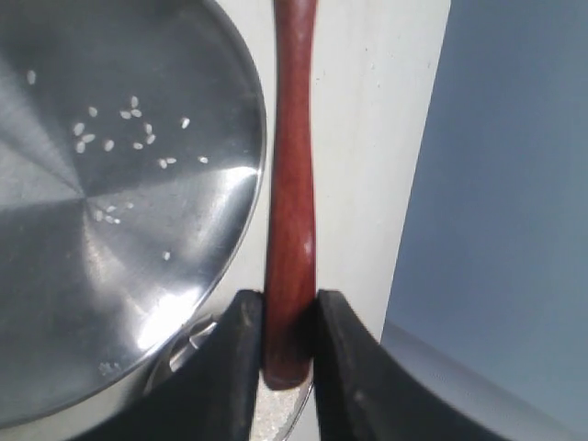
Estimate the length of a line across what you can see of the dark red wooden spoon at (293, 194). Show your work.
Physical size ≈ 1.0 cm
Endpoints: (271, 194), (313, 195)
Size in pixels = √((313 − 271)² + (195 − 194)²) = 42 px
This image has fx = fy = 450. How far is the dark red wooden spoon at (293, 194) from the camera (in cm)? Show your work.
Depth = focal length × physical size / size in pixels = 450 × 1.0 / 42 = 10.7 cm
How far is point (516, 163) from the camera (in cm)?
72.0
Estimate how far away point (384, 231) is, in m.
0.555
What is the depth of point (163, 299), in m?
0.254
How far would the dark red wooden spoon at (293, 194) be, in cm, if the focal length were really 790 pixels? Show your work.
Depth = focal length × physical size / size in pixels = 790 × 1.0 / 42 = 18.8 cm
